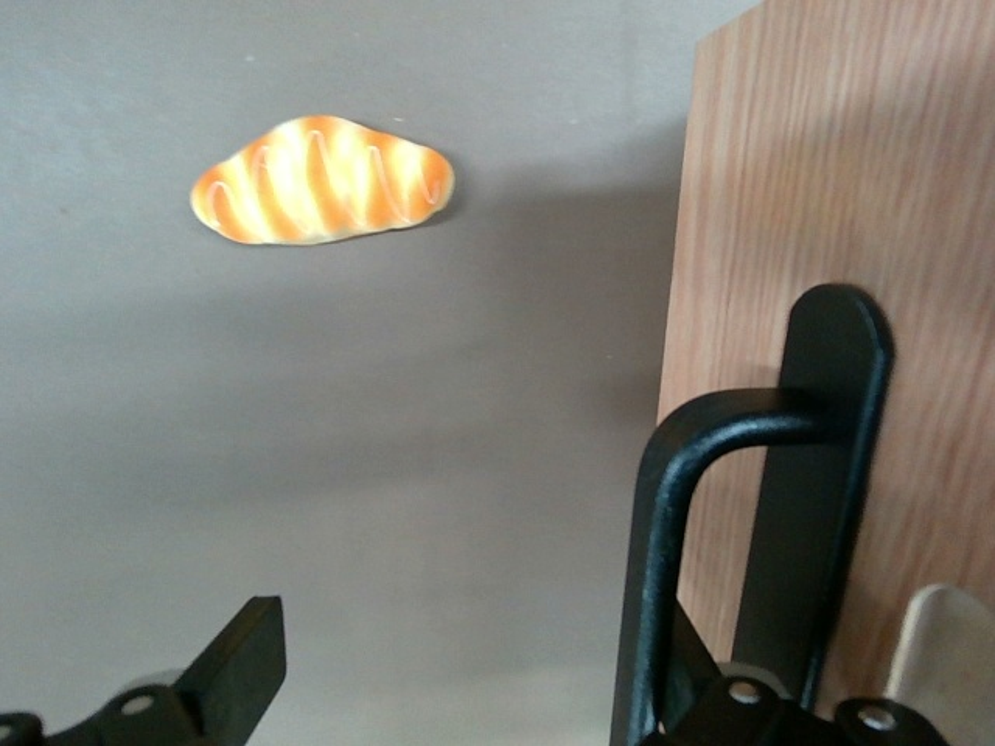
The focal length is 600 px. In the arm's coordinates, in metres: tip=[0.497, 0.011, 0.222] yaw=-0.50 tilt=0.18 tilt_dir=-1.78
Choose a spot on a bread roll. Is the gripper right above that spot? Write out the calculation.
Bread roll: at (322, 181)
Going straight down, the gripper lands at: (460, 347)
Error right in the image ~ -0.067 m
Error up in the image ~ 0.099 m
Image right, in the arm's axes = (cos(yaw), sin(yaw)) = (cos(-0.50), sin(-0.50)) = (0.878, -0.479)
Image up, in the arm's axes = (-sin(yaw), cos(yaw)) = (0.479, 0.878)
Move = error right * image right + error up * image up = -0.067 * (0.878, -0.479) + 0.099 * (0.479, 0.878) = (-0.011, 0.119) m
Target = tip + move = (0.497, 0.011) + (-0.011, 0.119) = (0.486, 0.130) m
Length of the move = sqrt((-0.011)**2 + 0.119**2) = 0.120 m
Lined up (within 0.02 m)? 0.120 >= 0.02, so no
